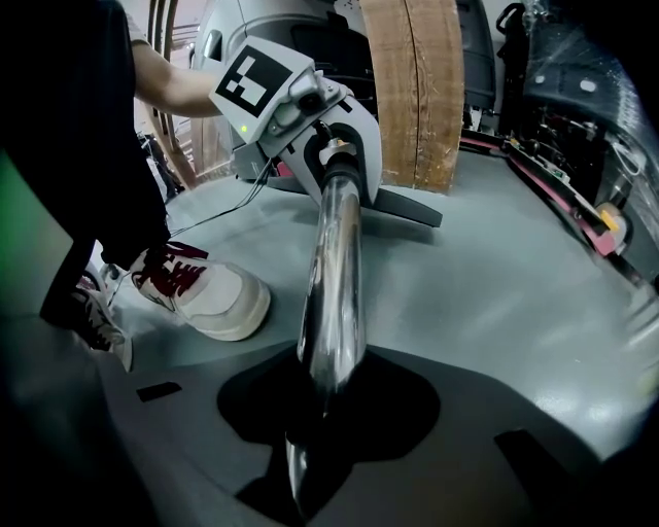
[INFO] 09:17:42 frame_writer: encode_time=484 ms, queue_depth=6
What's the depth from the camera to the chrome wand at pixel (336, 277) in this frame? The camera sees the chrome wand at pixel (336, 277) at a depth of 9.0 cm.
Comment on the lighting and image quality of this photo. The middle is fairly bright and clear, but the edges are distorted and the corners are very dark.
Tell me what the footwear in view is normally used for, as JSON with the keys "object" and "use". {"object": "shoes", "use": "protecting and cushioning the feet while walking"}
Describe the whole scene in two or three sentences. A shiny metal tube runs up the middle of the view towards a pale device carrying a black-and-white square marker, with a person's arm reaching in beside it. The person wears dark clothing and pale shoes, and stands on a smooth grey-green floor. Behind are a tall brown panel or box and some bulky equipment, part of it wrapped in clear plastic.
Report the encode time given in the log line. 484 ms
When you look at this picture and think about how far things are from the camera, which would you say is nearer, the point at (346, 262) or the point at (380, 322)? Checking the point at (346, 262) against the point at (380, 322), the one with less depth is the point at (346, 262).
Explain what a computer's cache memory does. It keeps frequently used data close to the processor so that it can be reached quickly.
